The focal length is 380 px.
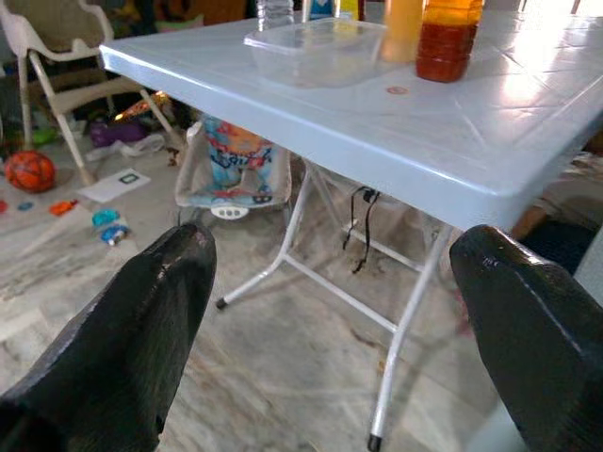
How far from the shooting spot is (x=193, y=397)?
2.923ft

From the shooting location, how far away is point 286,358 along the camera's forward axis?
96.2cm

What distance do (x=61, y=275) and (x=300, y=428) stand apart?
0.900m

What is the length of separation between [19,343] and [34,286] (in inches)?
8.65

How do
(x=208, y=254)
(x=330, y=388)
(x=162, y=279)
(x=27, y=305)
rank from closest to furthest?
(x=162, y=279) < (x=208, y=254) < (x=330, y=388) < (x=27, y=305)

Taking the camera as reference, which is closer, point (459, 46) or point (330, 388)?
point (459, 46)

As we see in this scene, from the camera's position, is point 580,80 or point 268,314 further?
point 268,314

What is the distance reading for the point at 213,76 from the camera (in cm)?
51.0

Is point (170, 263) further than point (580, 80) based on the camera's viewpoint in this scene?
No

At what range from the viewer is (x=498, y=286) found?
0.081m

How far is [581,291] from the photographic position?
6.8 centimetres

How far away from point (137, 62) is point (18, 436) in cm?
66.5

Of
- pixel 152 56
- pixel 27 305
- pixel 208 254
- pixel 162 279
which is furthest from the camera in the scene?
pixel 27 305

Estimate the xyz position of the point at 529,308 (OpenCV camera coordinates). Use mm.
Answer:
(42, 16, 71)

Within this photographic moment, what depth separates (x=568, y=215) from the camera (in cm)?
100.7

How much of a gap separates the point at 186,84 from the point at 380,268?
0.850m

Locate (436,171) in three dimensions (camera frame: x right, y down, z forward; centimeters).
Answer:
(10.6, -3.9, 30.0)

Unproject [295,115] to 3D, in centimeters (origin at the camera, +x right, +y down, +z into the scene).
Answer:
(-0.6, -10.9, 39.5)

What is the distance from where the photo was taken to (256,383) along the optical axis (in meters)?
0.913

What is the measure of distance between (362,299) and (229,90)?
78.2 cm

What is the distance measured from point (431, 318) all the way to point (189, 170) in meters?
0.869

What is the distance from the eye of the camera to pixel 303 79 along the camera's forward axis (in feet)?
1.512

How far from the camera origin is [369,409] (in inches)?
34.09
